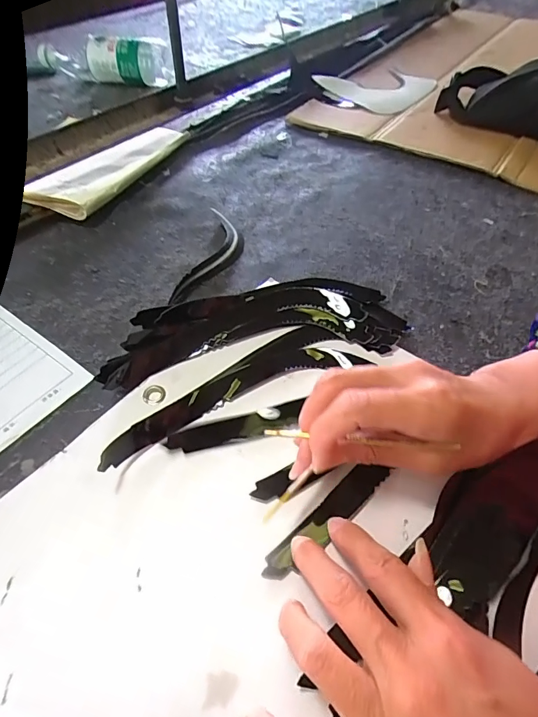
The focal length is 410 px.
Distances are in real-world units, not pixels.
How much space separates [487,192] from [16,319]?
508 mm

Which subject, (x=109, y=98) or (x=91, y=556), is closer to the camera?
(x=91, y=556)

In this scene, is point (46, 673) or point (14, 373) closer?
point (46, 673)

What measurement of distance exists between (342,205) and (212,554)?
0.380 meters

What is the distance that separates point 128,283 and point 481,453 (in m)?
0.317

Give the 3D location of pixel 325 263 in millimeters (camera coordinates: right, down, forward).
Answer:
(54, -90, 392)

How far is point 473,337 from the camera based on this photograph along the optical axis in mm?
338

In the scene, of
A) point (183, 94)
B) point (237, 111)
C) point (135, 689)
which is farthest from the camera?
point (237, 111)

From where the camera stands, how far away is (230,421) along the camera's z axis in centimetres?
28.1

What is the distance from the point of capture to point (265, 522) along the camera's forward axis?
0.798 feet

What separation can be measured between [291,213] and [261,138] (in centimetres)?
20.7

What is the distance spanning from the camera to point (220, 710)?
191 mm

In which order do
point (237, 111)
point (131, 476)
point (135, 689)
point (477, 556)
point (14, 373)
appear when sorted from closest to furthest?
point (135, 689) < point (477, 556) < point (131, 476) < point (14, 373) < point (237, 111)

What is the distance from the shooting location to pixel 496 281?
0.376 m

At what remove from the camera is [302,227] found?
0.435 m

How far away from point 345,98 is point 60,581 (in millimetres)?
720

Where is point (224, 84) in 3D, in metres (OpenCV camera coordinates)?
(-0.064, -0.393, 0.589)

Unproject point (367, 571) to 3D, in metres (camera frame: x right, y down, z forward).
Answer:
(0.047, 0.101, 0.196)

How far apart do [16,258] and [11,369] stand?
0.160 metres

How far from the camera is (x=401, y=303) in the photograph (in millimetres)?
360

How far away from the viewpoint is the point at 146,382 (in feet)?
1.002

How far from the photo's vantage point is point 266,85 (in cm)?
70.5

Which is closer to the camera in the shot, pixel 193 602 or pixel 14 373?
pixel 193 602
